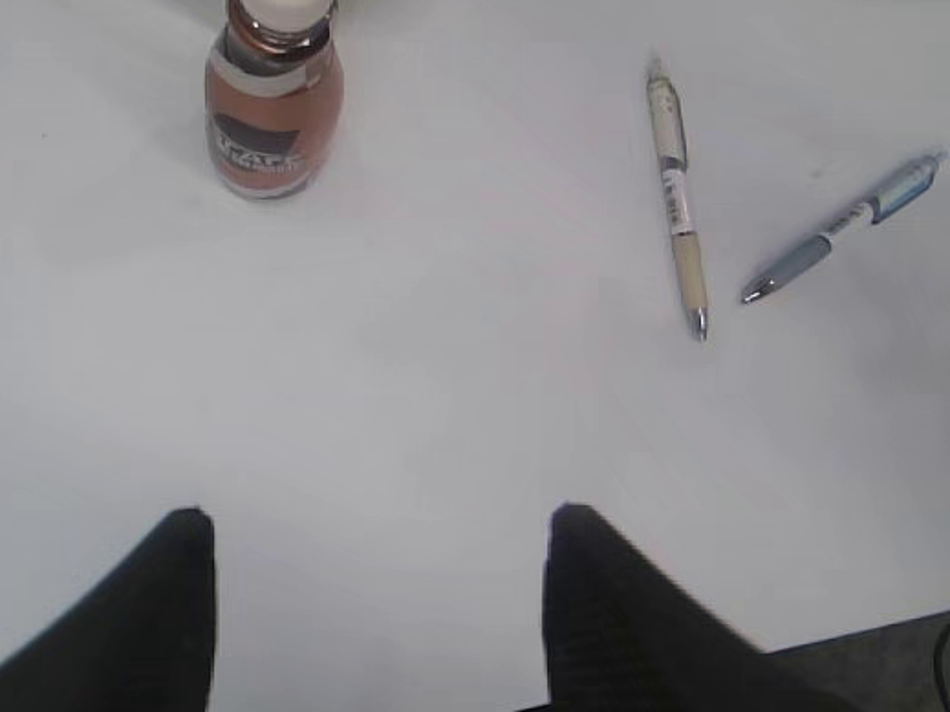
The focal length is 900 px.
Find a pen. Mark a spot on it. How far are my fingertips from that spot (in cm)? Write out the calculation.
Where the fingertips would meet: at (382, 572), depth ≈ 12.0 cm
Pen: at (663, 97), depth ≈ 47.5 cm
Ahead = object depth − fingertip depth = 47.5 − 12.0 = 35.5 cm
Right of the fingertips ≈ 15.4 cm
Down from the fingertips ≈ -15.6 cm
Total distance = √(ahead² + right² + down²) = √(35.5² + 15.4² + (-15.6)²) = 41.7 cm
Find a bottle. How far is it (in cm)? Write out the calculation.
Location: (273, 70)
Edge pixels: (209, 62), (337, 62)
Span in pixels = 337 − 209 = 128 px
Actual span ≈ 4.9 cm
Distance = focal length × actual span ÷ span in pixels = 900 × 4.9 ÷ 128 = 34.5 cm
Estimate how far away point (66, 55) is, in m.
0.435
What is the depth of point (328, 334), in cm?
43.4
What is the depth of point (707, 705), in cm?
7.4
